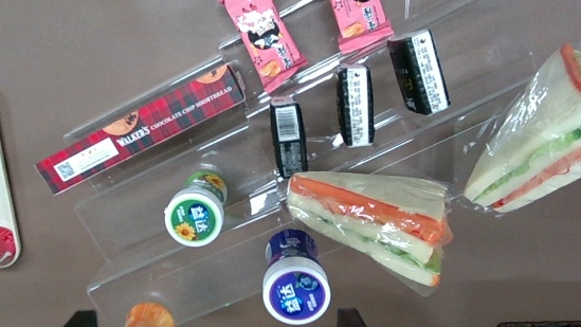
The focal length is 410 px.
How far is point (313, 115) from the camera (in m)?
0.510
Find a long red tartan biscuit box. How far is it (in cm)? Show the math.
Location: (215, 92)
Edges: (43, 177), (238, 81)
Size in pixels = sqrt((238 - 43)**2 + (177 - 81)**2) = 217 px
Physical size ~ 23.6 cm
Distance = focal length * physical size / size in pixels = 410 * 23.6 / 217 = 44.6 cm
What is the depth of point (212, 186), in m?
0.421
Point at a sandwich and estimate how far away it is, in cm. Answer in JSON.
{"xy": [530, 159], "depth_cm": 31.6}
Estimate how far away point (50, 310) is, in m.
0.619
